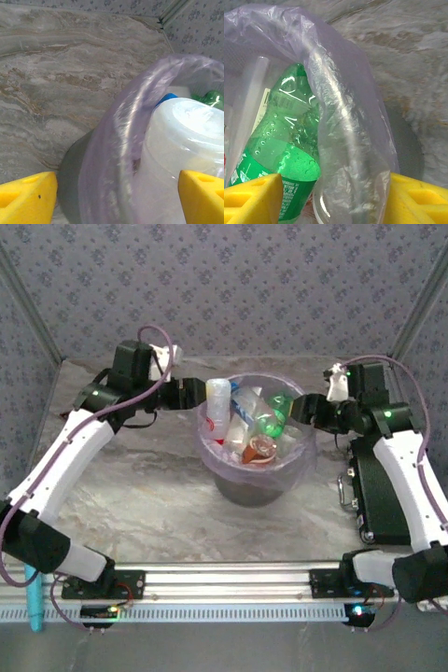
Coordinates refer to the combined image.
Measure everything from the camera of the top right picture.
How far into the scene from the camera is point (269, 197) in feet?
0.240

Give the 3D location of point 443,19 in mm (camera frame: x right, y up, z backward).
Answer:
(189, 161, -325)

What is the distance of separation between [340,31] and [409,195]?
44.0 cm

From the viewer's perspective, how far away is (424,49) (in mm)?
335

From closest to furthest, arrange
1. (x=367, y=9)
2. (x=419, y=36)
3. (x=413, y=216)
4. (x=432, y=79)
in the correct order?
(x=413, y=216) < (x=432, y=79) < (x=419, y=36) < (x=367, y=9)

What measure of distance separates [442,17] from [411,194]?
0.361 metres

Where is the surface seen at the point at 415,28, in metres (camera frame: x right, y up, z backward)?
(0.150, 0.158, -0.350)

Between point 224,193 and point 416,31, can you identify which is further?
point 416,31

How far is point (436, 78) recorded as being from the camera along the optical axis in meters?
0.317

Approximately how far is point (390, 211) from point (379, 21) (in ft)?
1.313

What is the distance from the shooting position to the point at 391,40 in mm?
372

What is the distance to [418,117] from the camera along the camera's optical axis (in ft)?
1.061

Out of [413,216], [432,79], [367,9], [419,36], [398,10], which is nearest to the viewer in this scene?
[413,216]

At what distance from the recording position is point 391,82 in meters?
0.359

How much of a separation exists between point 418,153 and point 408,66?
0.517 feet

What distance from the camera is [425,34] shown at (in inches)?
13.29

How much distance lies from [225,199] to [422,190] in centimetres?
7.6

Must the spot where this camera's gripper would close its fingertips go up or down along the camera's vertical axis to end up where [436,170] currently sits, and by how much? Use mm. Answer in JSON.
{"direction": "down", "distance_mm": 59}

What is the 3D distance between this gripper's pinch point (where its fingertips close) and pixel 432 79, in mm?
298

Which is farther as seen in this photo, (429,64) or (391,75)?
(391,75)

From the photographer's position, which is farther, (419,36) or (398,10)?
(398,10)

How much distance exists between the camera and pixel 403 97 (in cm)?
34.2

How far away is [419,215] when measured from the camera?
5.6cm

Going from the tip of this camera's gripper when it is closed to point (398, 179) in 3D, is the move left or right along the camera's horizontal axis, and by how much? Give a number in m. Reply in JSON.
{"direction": "right", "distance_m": 0.031}

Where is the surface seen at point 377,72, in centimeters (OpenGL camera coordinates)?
(8.4, 8.1, -37.8)

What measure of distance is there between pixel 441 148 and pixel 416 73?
0.137m

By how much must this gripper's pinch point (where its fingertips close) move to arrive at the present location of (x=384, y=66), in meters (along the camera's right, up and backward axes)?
(0.100, 0.126, -0.278)
